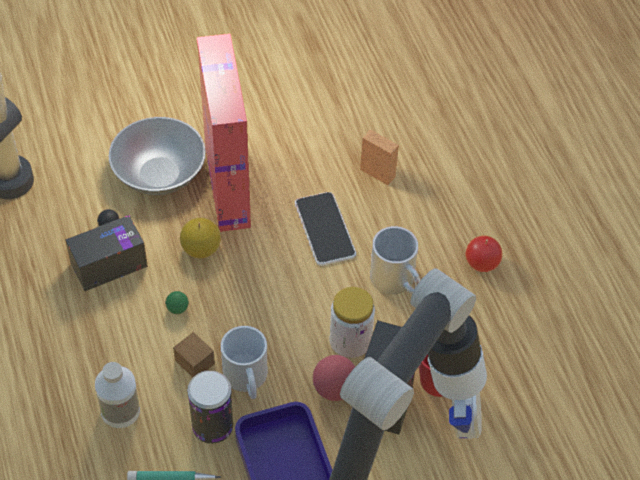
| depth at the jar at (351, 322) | 2.1 m |
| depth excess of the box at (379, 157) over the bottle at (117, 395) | 0.3 m |
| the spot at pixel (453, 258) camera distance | 2.3 m |
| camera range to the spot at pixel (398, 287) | 2.2 m |
